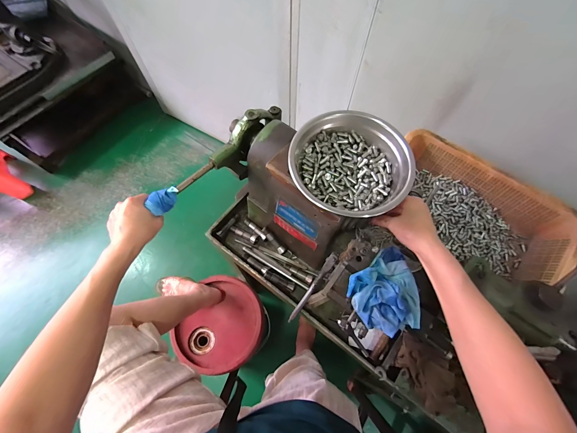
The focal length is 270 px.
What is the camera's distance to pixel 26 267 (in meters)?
1.390

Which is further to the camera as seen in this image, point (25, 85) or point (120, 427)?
point (25, 85)

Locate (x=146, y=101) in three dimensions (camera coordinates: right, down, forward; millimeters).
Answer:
(-966, -778, 1834)

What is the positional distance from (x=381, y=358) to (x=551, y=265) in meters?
0.412

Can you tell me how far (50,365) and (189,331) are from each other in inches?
26.29

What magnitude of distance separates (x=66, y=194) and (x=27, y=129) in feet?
1.564

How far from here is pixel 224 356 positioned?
872mm

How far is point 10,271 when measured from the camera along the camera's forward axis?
1.357m

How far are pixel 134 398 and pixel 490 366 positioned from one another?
20.05 inches

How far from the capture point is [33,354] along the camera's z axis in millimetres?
275

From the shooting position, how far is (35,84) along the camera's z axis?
1.377 m

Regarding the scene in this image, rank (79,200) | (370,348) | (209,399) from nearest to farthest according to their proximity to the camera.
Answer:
(209,399), (370,348), (79,200)

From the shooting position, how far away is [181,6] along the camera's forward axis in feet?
3.974

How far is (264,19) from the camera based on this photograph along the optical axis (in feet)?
4.222

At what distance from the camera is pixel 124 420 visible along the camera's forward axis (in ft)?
1.378

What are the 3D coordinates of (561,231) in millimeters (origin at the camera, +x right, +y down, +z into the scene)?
(590, 33, 578)

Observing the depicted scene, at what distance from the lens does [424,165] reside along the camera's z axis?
0.698 meters

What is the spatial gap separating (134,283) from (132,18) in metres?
1.224

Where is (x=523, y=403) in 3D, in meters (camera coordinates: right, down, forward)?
(0.207, 0.165, 0.234)

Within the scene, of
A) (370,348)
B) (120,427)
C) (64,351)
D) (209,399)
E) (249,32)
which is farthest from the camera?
(249,32)

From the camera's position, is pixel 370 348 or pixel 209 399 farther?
pixel 370 348

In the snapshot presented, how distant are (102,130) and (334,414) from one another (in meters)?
2.072

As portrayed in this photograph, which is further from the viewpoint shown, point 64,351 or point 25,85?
point 25,85
